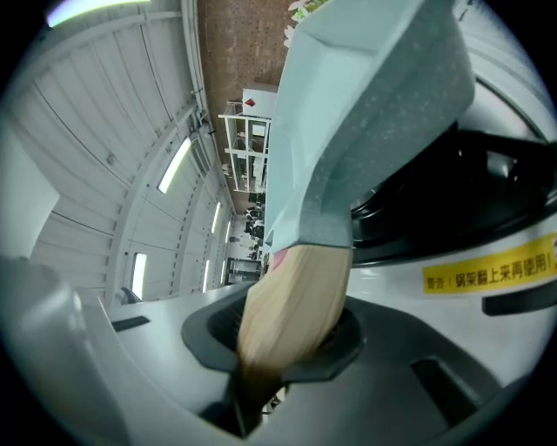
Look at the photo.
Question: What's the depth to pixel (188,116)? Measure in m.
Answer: 2.080 m

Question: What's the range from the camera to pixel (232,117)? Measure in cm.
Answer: 215.3 cm

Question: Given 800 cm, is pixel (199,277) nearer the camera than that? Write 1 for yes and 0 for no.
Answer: 1

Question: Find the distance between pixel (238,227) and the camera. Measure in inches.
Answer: 205.2 in

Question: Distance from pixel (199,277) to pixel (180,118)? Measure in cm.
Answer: 517.5 cm

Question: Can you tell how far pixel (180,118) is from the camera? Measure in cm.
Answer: 191.6 cm

